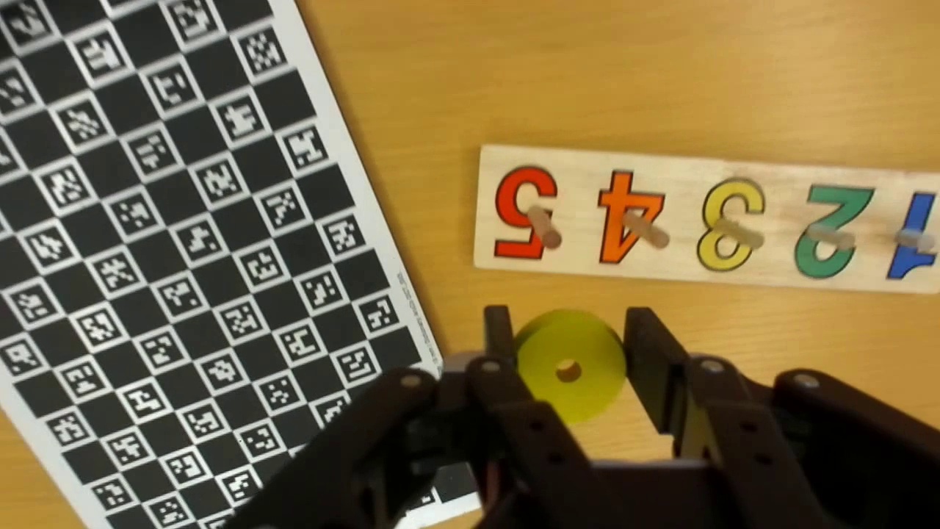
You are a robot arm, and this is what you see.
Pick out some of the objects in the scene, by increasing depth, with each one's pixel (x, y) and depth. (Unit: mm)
- wooden number peg board: [545, 210], 234 mm
- black and white checkerboard: [201, 269], 241 mm

